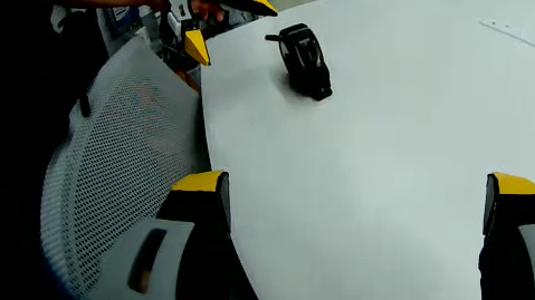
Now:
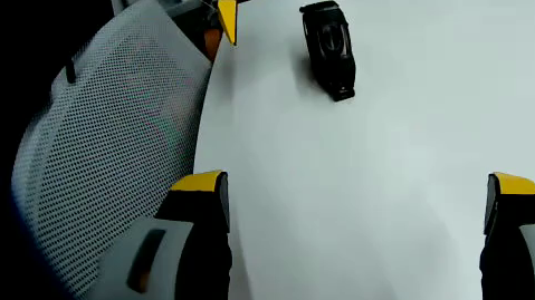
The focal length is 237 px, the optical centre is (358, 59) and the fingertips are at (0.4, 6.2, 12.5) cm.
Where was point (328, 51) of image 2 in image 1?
[307, 62]
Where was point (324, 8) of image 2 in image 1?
[296, 30]
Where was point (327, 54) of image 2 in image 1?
[306, 64]
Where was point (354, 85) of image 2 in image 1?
[331, 86]
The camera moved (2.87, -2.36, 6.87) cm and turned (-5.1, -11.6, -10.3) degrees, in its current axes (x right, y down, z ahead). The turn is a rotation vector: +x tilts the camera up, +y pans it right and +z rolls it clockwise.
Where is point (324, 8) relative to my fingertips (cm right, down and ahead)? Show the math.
Match in image 1: (296, 30)
Lens distortion: small
Without the rotation = (296, 30) rotated by (5.1, 11.6, 10.3) degrees = (352, 3)
Disparity in x = 352 - 324 = 28 px
Pixels from centre = 352 - 358 = -6 px
Depth = (focal length * move right - pixels from centre * move ahead) / disparity = (237 * 2.87 - (-6) * 6.87) / 28 = (680.19 - (-41.22)) / 28 = 721.41 / 28 = 25.8 cm
Right of the camera ≈ -3.8 cm
Down from the camera ≈ -5.7 cm
Offset = (right, down, depth) - fingertips = (-3.8, -5.7, 25.8) - (0.4, 6.2, 12.5) = (-4.2, -11.9, 13.3) cm
Between the fingers? no
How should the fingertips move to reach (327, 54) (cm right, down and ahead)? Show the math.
Match in image 1: (306, 64)
Lens distortion: small
Without the rotation = (306, 64) rotated by (5.1, 11.6, 10.3) degrees = (356, 38)
Disparity in x = 356 - 327 = 29 px
Pixels from centre = 356 - 358 = -2 px
Depth = (focal length * move right - pixels from centre * move ahead) / disparity = (237 * 2.87 - (-2) * 6.87) / 29 = (680.19 - (-13.74)) / 29 = 693.93 / 29 = 23.9 cm
Right of the camera = (x - centre x) * depth / focal length = (327 - 358) * 23.9 / 237 = -3.1 cm
Down from the camera = (y - centre y) * depth / focal length = (54 - 59) * 23.9 / 237 = -0.5 cm
Offset = (right, down, depth) - fingertips = (-3.1, -0.5, 23.9) - (0.4, 6.2, 12.5) = (-3.5, -6.7, 11.4) cm
Between the fingers? no
